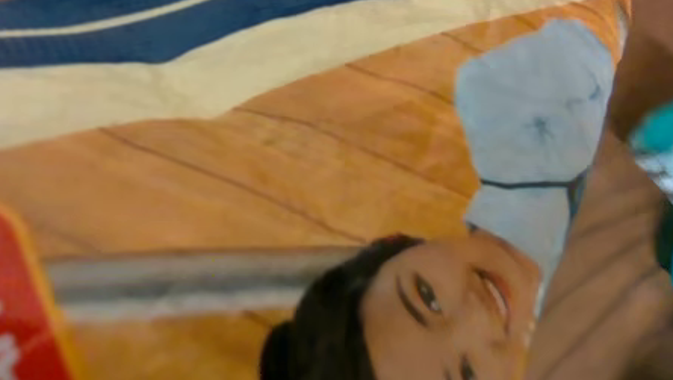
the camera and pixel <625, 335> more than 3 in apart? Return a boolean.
True
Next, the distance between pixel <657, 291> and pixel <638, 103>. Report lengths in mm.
70 mm
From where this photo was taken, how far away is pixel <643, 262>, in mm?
179 mm
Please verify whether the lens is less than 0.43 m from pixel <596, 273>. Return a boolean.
True
